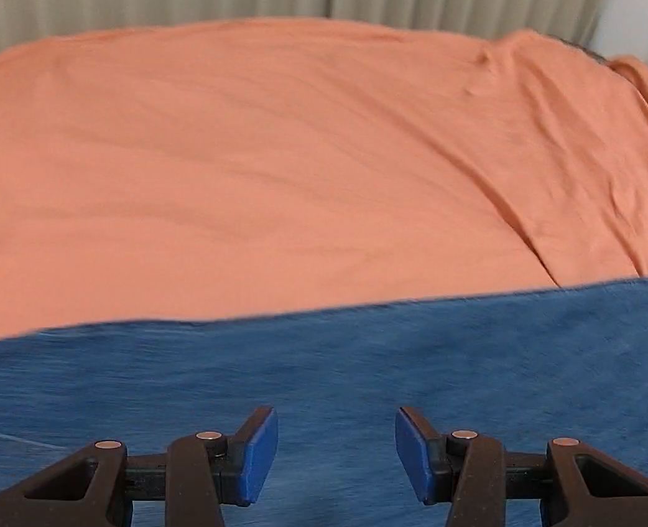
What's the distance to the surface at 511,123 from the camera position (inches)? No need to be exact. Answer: Looks like 24in.
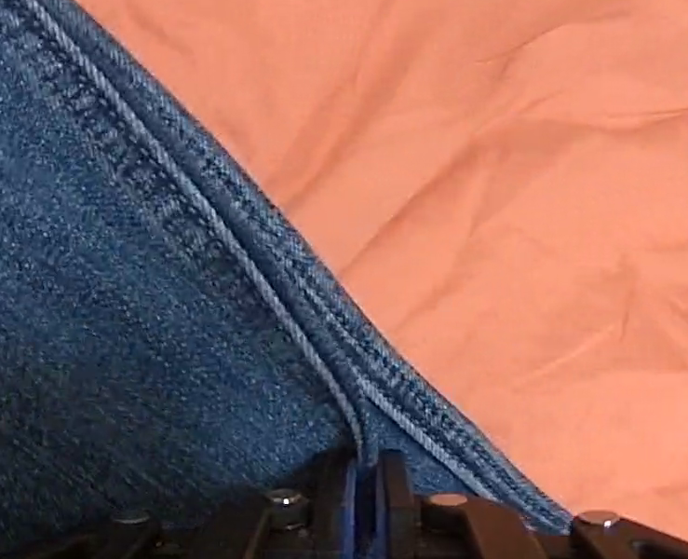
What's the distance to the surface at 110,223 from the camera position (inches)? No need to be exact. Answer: Looks like 5in.
